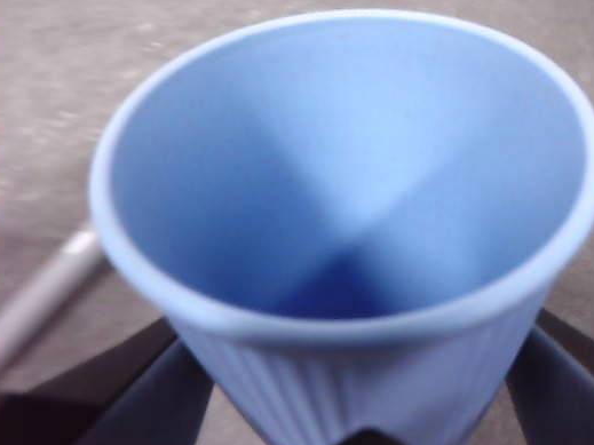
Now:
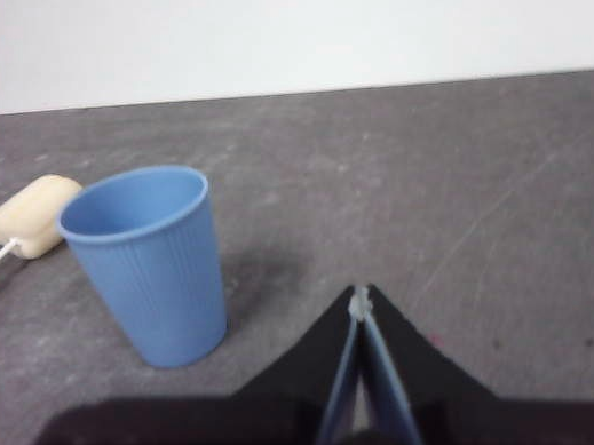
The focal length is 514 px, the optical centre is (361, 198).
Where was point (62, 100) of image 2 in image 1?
out of view
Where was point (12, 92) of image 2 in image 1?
out of view
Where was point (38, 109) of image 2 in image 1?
out of view
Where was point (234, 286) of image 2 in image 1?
hidden
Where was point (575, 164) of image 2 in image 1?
out of view
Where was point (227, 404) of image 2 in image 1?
on the gripper
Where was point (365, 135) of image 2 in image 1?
out of view
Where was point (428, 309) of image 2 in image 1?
out of view
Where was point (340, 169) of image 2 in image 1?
out of view
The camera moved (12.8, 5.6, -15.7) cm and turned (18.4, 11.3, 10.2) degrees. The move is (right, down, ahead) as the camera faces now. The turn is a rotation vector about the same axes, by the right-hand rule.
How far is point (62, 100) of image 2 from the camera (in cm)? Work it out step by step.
In image 1: out of view, so can't triangulate
Estimated depth ≈ 83.7 cm
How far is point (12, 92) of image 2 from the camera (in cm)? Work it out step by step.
In image 1: out of view, so can't triangulate
Estimated depth ≈ 83.7 cm
